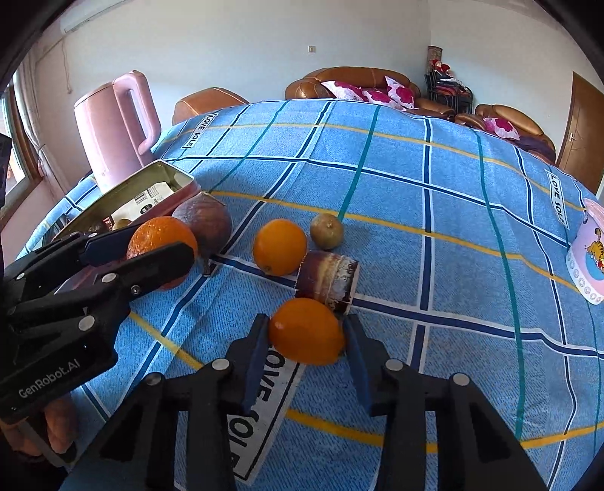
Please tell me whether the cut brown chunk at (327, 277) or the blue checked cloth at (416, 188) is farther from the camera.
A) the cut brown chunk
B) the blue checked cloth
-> B)
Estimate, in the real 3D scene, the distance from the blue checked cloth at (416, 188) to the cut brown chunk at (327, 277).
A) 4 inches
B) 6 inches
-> B)
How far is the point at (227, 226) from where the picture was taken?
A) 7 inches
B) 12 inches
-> A)
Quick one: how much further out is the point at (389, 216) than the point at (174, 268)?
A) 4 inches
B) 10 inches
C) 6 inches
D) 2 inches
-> A)
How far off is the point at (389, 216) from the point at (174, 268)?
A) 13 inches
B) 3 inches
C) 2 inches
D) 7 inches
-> D)
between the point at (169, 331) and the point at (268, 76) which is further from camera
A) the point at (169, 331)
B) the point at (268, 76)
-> B)
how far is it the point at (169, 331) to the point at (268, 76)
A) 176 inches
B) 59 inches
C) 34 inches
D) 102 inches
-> D)
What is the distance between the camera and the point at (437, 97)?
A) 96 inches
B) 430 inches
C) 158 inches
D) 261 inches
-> A)
